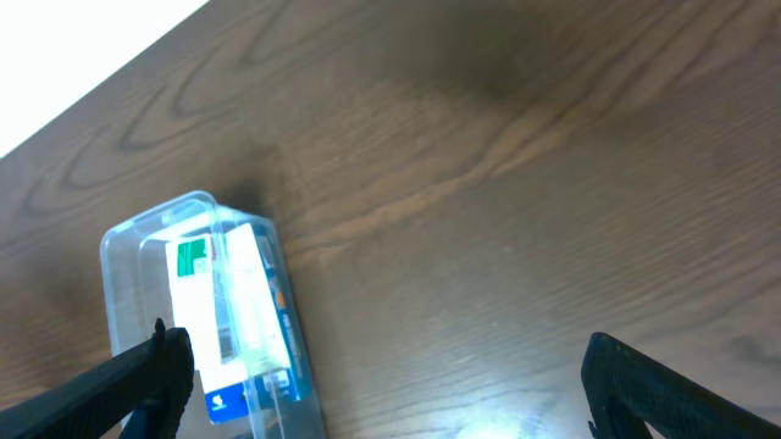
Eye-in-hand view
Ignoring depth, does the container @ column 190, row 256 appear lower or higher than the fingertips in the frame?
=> higher
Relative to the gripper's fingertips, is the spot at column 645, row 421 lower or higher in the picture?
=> lower
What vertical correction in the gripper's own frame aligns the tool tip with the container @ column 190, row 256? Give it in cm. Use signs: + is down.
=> 11.5
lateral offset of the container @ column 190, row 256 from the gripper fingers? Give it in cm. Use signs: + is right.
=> -18.5
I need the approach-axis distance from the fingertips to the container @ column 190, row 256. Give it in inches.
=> 9.7
